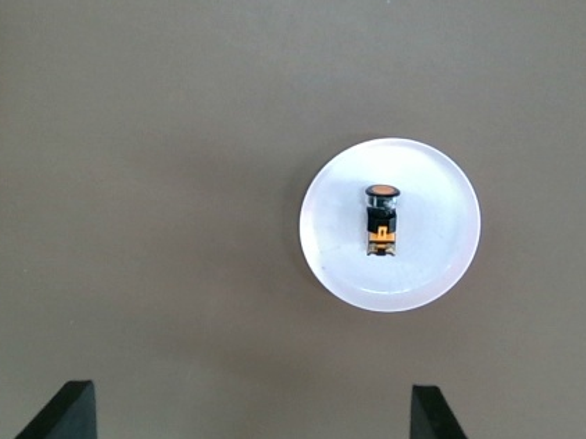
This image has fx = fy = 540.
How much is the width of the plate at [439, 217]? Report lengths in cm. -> 18.4 cm
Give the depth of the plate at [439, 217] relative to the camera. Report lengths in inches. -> 22.2 in
